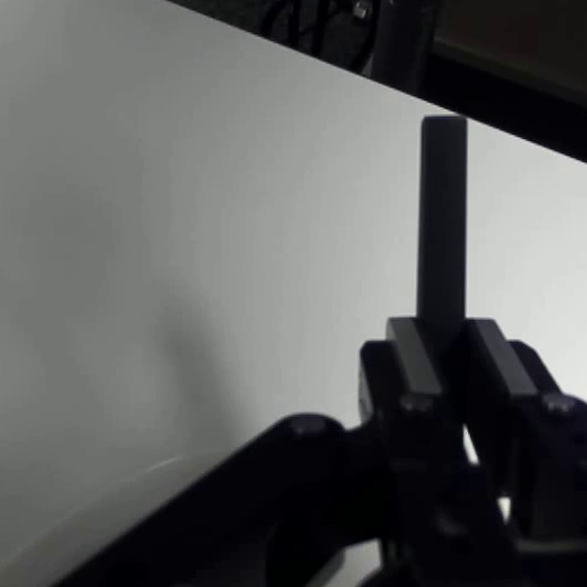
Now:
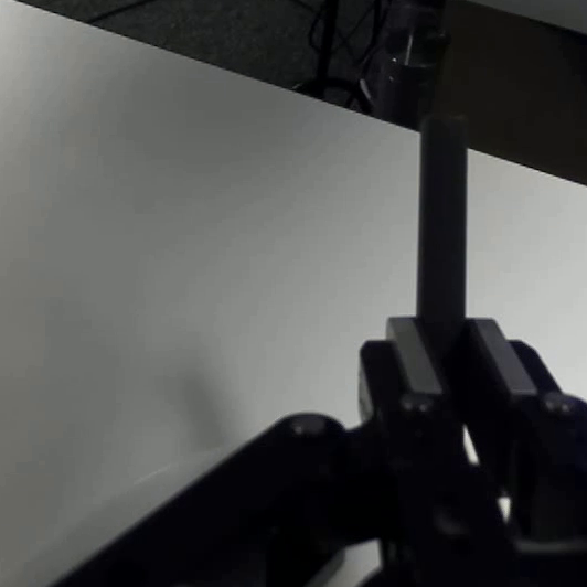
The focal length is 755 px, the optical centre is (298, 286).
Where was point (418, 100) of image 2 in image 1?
[420, 26]
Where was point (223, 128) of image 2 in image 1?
[212, 88]
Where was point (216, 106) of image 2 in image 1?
[205, 62]
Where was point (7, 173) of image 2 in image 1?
out of view
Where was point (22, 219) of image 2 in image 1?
[12, 191]
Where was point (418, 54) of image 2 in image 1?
out of view
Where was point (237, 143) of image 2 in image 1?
[226, 106]
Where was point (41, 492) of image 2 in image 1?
[41, 473]
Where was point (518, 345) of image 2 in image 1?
on the gripper
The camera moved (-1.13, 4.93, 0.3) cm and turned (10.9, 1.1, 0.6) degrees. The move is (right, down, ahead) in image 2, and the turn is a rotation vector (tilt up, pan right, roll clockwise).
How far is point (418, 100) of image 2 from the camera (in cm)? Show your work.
Same point in image 1: (420, 26)
Lens distortion: small
Corrected for the turn = (420, 26) rotated by (-10.9, -1.1, -0.6) degrees = (398, 178)
Disparity in y = 178 - 100 = 78 px
Pixels from centre = 178 - 286 = -108 px
Depth = (focal length · move down - pixels from centre · move ahead) / disparity = (755 · 4.93 - (-108) · 0.3) / 78 = (3722.15 - (-32.4)) / 78 = 3754.55 / 78 = 48.1 cm
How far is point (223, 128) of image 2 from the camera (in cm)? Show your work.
Same point in image 1: (212, 88)
Lens distortion: small
Corrected for the turn = (212, 88) rotated by (-10.9, -1.1, -0.6) degrees = (199, 237)
Disparity in y = 237 - 128 = 109 px
Pixels from centre = 237 - 286 = -49 px
Depth = (focal length · move down - pixels from centre · move ahead) / disparity = (755 · 4.93 - (-49) · 0.3) / 109 = (3722.15 - (-14.7)) / 109 = 3736.85 / 109 = 34.3 cm
